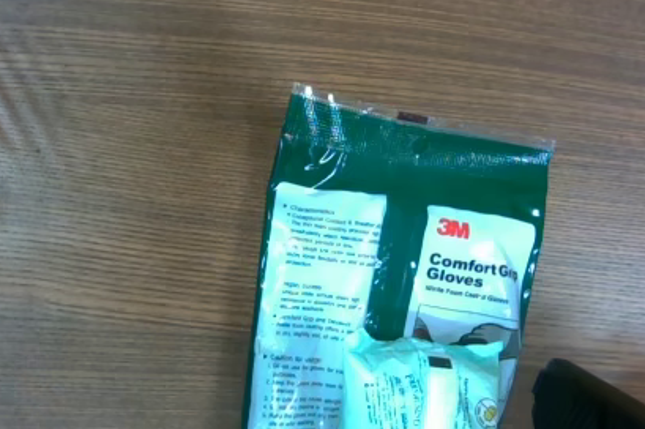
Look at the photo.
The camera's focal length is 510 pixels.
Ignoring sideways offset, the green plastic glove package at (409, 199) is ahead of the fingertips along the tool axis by 14.3 cm.
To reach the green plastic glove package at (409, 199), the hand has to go right.
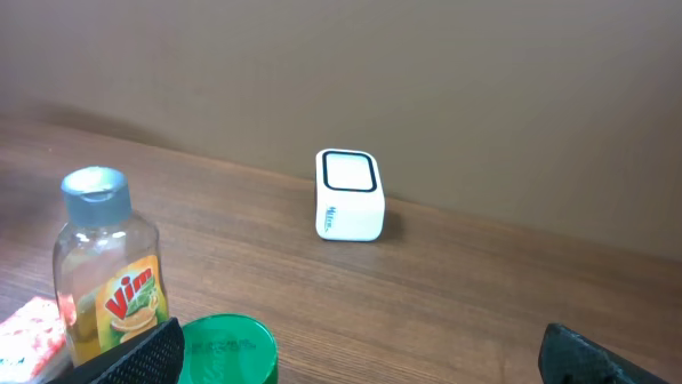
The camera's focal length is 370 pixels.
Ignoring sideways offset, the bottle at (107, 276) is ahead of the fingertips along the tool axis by 10.5 cm.
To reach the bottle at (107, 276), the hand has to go left.
